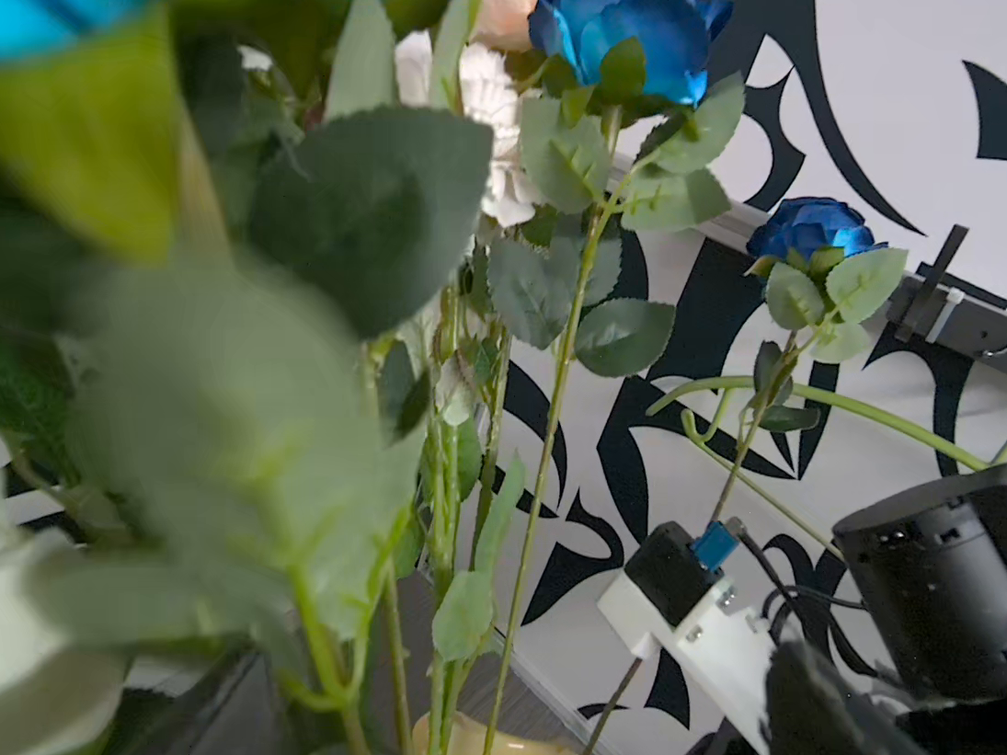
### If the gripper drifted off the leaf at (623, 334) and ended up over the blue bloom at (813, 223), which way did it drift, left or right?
right

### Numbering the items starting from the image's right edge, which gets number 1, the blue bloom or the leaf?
the blue bloom

